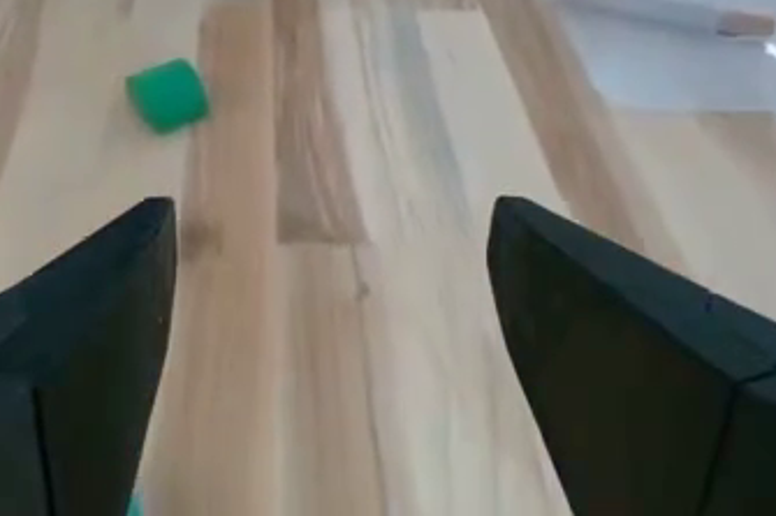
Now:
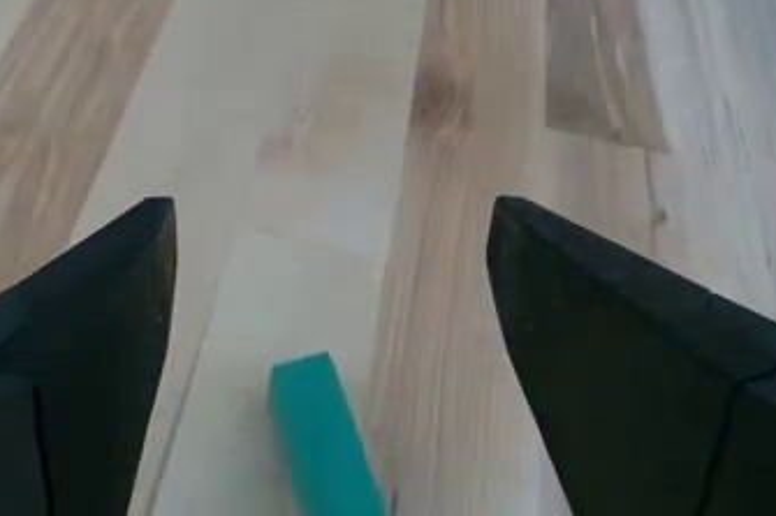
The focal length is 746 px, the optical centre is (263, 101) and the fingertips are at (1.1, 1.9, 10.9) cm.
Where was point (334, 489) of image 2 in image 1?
out of view
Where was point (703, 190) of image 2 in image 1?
[394, 265]
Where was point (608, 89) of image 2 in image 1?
[322, 206]
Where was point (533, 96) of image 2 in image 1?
[268, 223]
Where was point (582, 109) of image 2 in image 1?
[304, 225]
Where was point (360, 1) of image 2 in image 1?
[134, 180]
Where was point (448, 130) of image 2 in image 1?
[205, 263]
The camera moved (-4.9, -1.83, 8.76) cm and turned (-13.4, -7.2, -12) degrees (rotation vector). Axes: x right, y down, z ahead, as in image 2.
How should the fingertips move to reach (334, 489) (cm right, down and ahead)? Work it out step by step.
Same point in image 1: out of view, so can't triangulate
Depth ≈ 15.4 cm
Right of the camera = (x - centre x) * depth / focal length = (334 - 263) * 15.4 / 746 = 1.5 cm
Down from the camera = (y - centre y) * depth / focal length = (489 - 101) * 15.4 / 746 = 8.0 cm
From the fingertips = (right, down, depth) - fingertips = (1.5, 8.0, 15.4) - (1.1, 1.9, 10.9) = (0.4, 6.1, 4.5) cm
Would the fingertips close on that exact spot? no
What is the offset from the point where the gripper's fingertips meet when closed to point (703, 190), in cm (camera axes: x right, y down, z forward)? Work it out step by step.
Same point in image 1: (394, 265)
Lens distortion: small
Corrected for the turn = (394, 265) rotated by (13.4, 7.2, 12) degrees = (469, 124)
Parallax in x = 469 - 703 = -234 px
Pixels from centre = 469 - 263 = 206 px
Depth = (focal length * move right - pixels from centre * move ahead) / parallax = (746 * (-4.9) - 206 * 8.76) / (-234) = (-3655.4 - 1804.56) / (-234) = -5459.96 / (-234) = 23.3 cm
Right of the camera ≈ 13.9 cm
Down from the camera ≈ 2.8 cm
From the fingertips = (right, down, depth) - fingertips = (13.9, 2.8, 23.3) - (1.1, 1.9, 10.9) = (12.8, 0.9, 12.4) cm
Would the fingertips close on that exact spot? no
